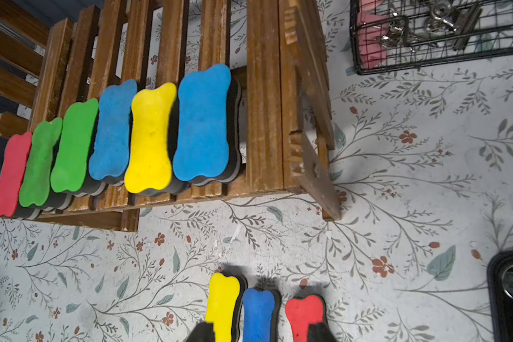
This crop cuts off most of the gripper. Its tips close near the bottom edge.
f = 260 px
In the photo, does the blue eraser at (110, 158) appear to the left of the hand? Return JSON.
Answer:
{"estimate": true}
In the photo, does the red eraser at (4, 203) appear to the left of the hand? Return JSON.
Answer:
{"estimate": true}
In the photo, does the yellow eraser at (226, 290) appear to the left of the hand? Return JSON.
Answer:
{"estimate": true}
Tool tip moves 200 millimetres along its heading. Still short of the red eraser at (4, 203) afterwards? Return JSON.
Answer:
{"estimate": false}
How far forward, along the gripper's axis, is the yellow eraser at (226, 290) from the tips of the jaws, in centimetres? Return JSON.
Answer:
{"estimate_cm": 15.1}
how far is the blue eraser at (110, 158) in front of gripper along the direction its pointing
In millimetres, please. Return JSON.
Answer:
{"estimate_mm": 113}
